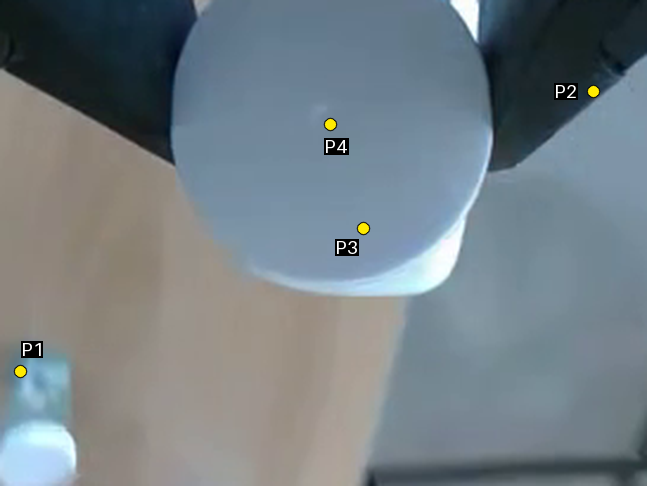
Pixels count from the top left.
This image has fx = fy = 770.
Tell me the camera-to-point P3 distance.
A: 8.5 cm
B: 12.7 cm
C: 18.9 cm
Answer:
A
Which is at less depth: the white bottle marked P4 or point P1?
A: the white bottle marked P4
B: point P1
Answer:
A
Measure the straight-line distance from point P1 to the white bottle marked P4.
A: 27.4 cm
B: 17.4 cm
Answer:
A
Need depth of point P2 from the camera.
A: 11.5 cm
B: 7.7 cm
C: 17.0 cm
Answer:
B
